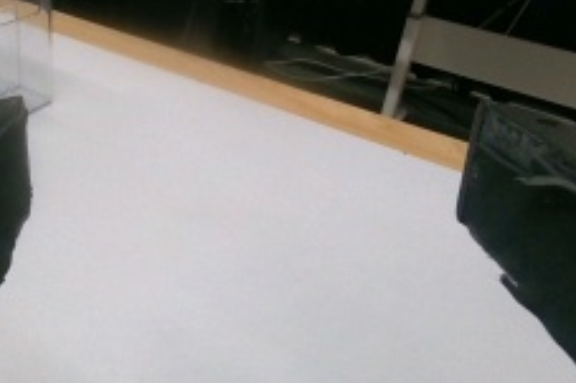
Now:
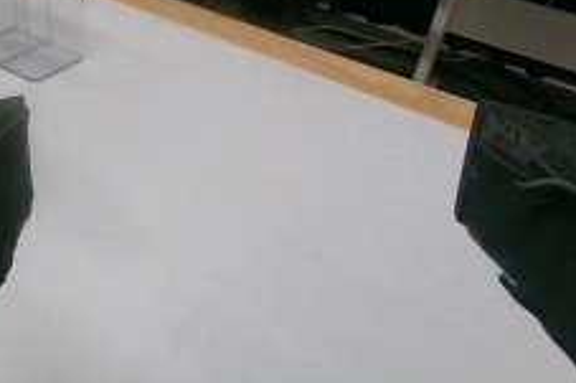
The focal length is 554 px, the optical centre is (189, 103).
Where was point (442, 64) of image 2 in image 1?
[410, 92]
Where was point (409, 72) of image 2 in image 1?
[378, 101]
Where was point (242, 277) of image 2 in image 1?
[209, 309]
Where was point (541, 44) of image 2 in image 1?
[502, 71]
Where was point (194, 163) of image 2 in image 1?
[162, 199]
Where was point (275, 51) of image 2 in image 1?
[241, 88]
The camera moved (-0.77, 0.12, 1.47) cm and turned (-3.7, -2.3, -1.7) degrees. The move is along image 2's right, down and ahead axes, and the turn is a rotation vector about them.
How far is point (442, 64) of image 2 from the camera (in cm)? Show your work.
Match in image 1: (410, 92)
Lens distortion: small
With the camera's turn undone = (410, 92) rotated by (3.7, 2.3, 1.7) degrees = (438, 63)
Parallax in x = 438 - 442 = -4 px, too small to triangulate
Depth ~ 199.8 cm
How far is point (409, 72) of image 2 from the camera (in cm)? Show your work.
Match in image 1: (378, 101)
Lens distortion: small
With the camera's turn undone = (378, 101) rotated by (3.7, 2.3, 1.7) degrees = (404, 71)
Parallax in x = 404 - 409 = -5 px, too small to triangulate
Depth ~ 194.9 cm
